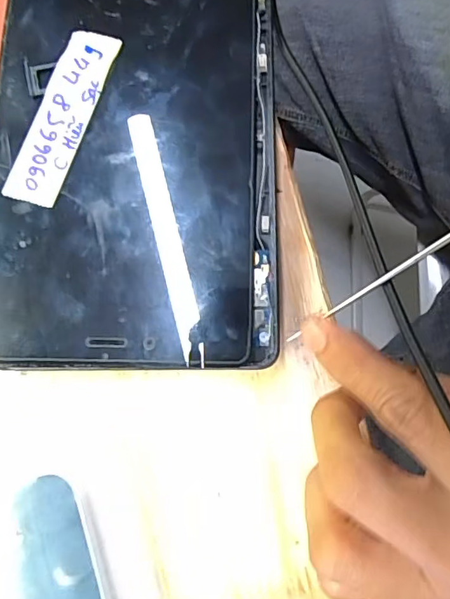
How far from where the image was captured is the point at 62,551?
0.655 ft

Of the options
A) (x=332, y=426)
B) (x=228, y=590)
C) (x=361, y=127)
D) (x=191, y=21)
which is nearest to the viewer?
(x=332, y=426)

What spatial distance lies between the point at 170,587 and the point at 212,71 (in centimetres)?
22.4

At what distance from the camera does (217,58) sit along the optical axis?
23.0 centimetres

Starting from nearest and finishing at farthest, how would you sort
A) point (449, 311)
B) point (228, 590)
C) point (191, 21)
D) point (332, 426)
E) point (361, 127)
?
1. point (332, 426)
2. point (228, 590)
3. point (191, 21)
4. point (449, 311)
5. point (361, 127)

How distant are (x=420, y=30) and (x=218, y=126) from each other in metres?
0.299

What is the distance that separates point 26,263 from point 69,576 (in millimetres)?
124

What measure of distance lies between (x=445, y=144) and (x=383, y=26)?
117 millimetres

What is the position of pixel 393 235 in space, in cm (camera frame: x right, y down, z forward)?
(29.1, -11.3, 84.9)

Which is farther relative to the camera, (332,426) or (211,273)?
(211,273)

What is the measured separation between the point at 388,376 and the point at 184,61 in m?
0.169

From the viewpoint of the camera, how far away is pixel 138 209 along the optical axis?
0.221 m

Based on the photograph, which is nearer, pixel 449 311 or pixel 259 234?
pixel 259 234

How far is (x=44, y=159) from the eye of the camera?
0.224 m

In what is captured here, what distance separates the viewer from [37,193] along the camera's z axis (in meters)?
0.221

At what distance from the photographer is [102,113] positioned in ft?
0.747

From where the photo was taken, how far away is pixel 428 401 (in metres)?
0.161

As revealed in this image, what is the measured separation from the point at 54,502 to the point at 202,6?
0.229 metres

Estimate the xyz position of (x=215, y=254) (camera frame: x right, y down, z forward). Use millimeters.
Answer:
(-4, -20, 216)

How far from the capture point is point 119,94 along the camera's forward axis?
22.9cm

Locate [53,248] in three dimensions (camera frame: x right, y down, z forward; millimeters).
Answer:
(-74, -23, 217)

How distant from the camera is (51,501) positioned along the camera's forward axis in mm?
203
